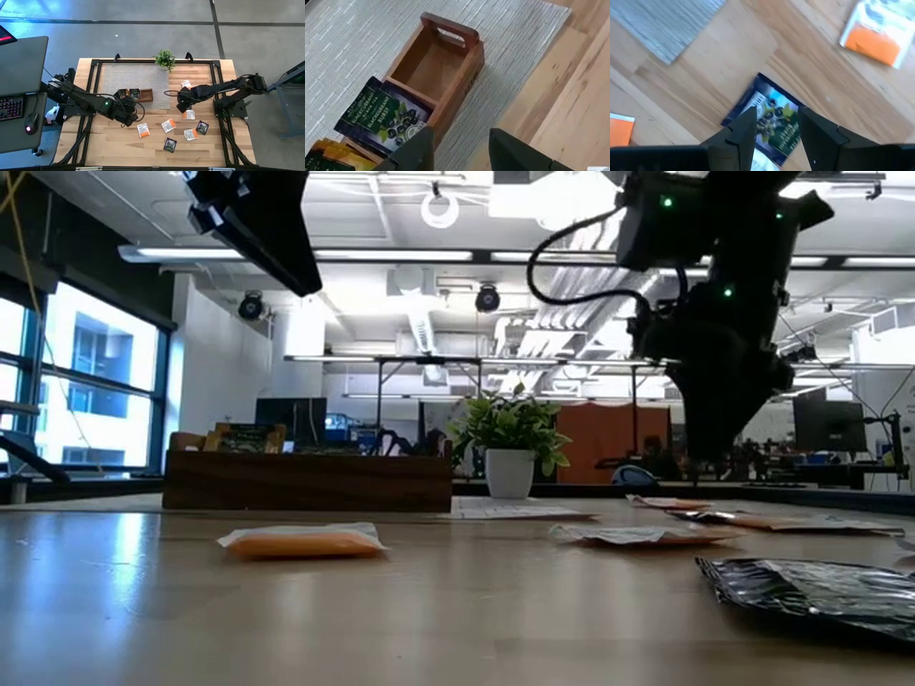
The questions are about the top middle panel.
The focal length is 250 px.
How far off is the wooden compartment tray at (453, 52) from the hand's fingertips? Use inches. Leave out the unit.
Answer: 8.4
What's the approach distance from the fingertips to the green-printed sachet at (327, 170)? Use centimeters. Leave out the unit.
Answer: 9.5
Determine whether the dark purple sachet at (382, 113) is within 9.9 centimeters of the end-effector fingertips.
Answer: no
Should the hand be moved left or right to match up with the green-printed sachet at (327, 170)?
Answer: left
